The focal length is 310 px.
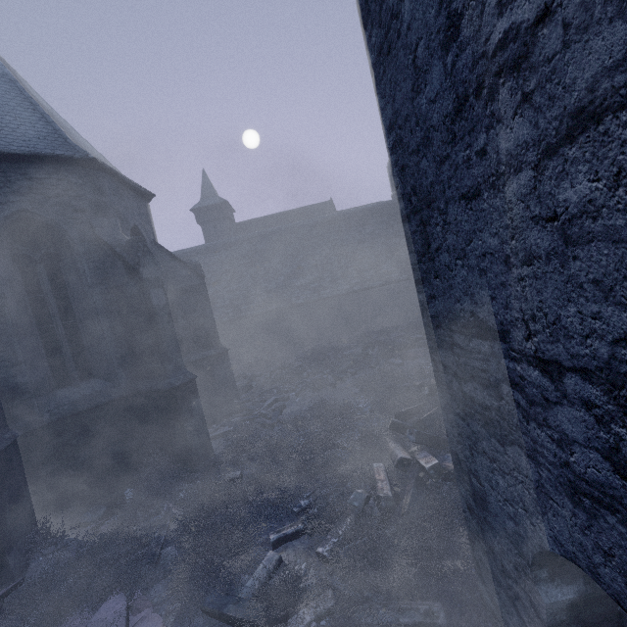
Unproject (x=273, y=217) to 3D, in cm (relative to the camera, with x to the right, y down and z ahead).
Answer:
(-478, -1150, 3775)

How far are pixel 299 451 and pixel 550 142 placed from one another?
22.4ft

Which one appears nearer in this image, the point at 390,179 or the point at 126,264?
the point at 126,264

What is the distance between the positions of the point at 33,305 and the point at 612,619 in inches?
362

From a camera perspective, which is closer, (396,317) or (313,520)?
(313,520)

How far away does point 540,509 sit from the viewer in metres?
1.87

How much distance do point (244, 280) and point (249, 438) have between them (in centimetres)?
1524

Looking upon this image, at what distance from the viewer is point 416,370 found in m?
10.2

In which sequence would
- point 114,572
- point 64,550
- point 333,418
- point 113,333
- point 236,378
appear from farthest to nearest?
point 236,378
point 333,418
point 113,333
point 64,550
point 114,572

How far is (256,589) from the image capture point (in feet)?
13.0

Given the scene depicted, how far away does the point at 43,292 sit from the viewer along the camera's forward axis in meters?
6.60

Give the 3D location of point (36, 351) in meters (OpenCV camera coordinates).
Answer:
(-5.58, 0.76, 6.32)

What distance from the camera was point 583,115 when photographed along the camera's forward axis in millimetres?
1076

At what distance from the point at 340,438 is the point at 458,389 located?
4953 millimetres

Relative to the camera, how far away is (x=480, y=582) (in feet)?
10.5

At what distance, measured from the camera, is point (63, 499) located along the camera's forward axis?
5.99 metres

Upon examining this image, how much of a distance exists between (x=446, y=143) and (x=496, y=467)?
7.46ft

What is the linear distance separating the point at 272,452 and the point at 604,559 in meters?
6.08

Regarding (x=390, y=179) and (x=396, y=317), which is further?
(x=390, y=179)

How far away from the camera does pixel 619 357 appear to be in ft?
3.78

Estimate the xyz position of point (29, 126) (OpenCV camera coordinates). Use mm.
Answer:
(-6153, -4049, 6801)

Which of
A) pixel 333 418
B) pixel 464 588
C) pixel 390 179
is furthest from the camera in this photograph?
pixel 390 179

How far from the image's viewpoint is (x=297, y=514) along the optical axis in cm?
521
